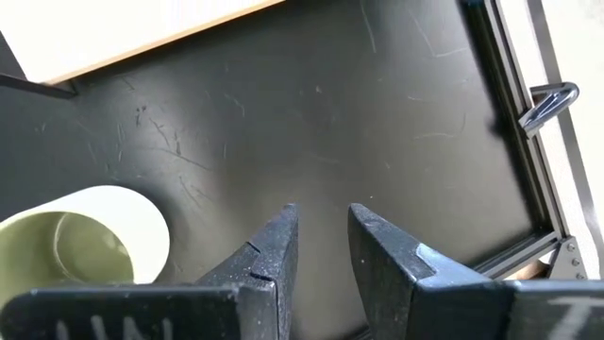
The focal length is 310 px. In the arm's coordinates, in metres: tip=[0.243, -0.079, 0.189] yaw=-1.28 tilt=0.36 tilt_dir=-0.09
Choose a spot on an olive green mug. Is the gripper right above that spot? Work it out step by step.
Olive green mug: at (81, 240)
Going straight down, the gripper lands at: (283, 184)
Gap right in the image ~ -0.183 m
Gap up in the image ~ -0.050 m
Image right, in the arm's axes = (cos(yaw), sin(yaw)) = (cos(-1.28), sin(-1.28)) = (0.287, -0.958)
Image up, in the arm's axes = (-sin(yaw), cos(yaw)) = (0.958, 0.287)
Move = gap right * image right + gap up * image up = -0.183 * (0.287, -0.958) + (-0.050) * (0.958, 0.287) = (-0.100, 0.161) m
Goal = tip + move = (0.243, -0.079) + (-0.100, 0.161) = (0.143, 0.082) m
Length of the move = sqrt((-0.100)**2 + 0.161**2) = 0.190 m
Lined up (within 0.02 m)? 0.190 >= 0.02, so no
